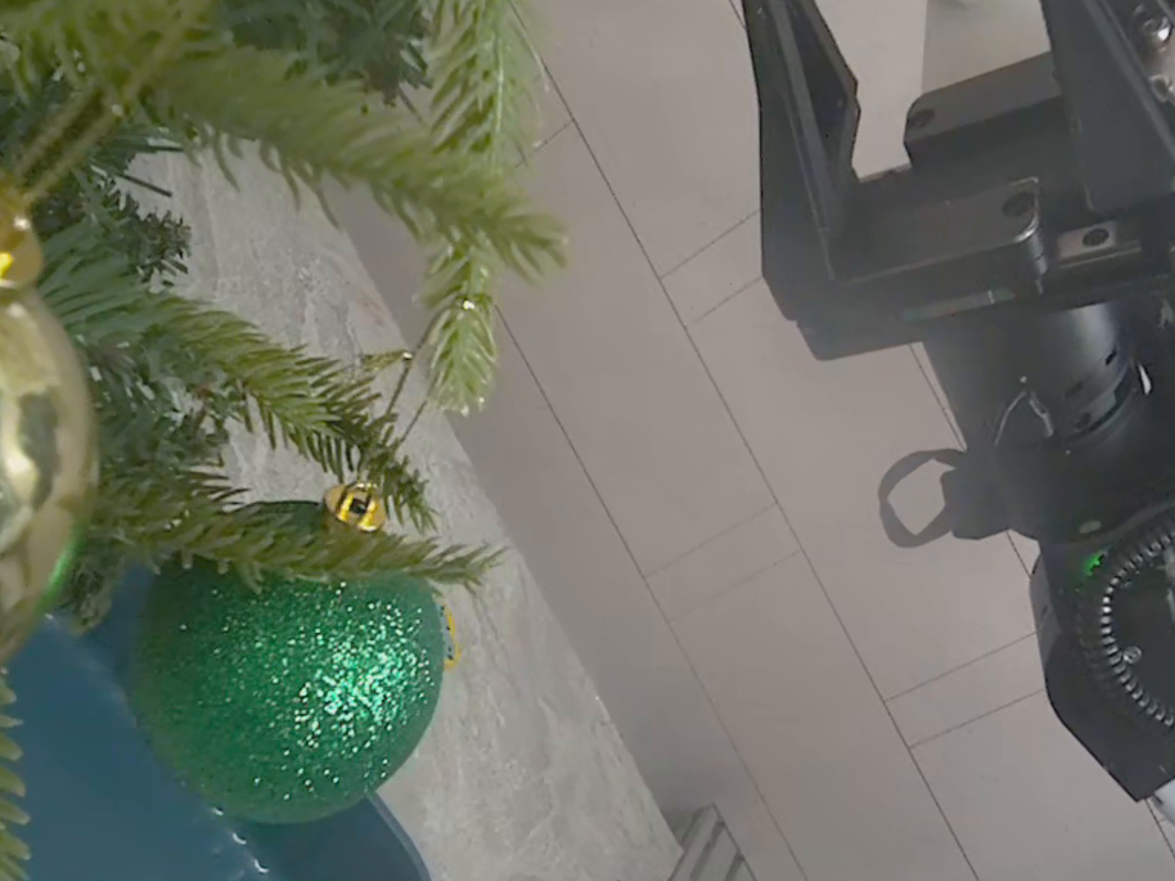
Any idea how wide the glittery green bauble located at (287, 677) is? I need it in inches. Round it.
About 2 in.

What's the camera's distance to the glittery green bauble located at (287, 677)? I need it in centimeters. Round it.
About 18 cm.

